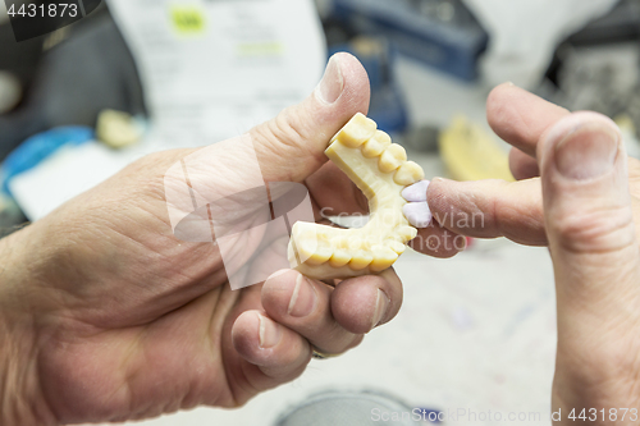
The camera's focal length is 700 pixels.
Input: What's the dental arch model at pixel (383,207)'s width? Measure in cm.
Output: 6.0 cm.
